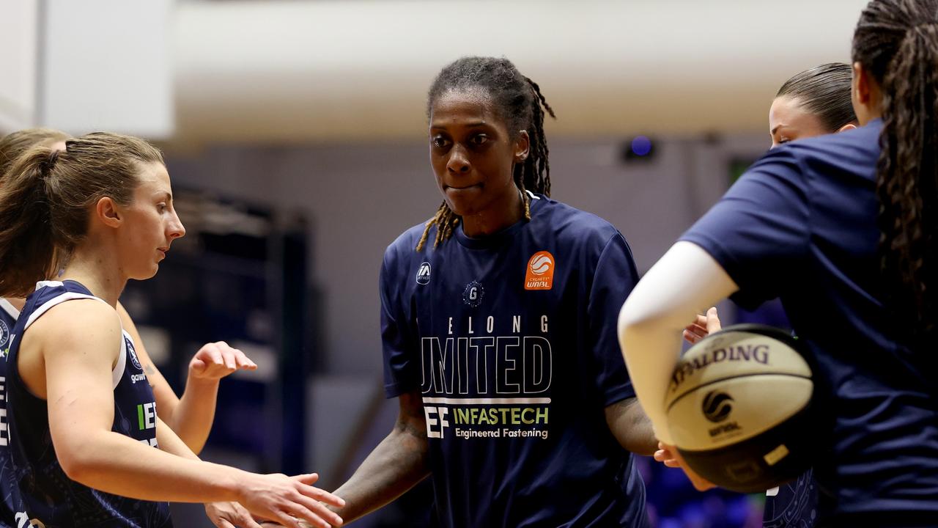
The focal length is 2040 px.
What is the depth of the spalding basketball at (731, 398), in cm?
340.2
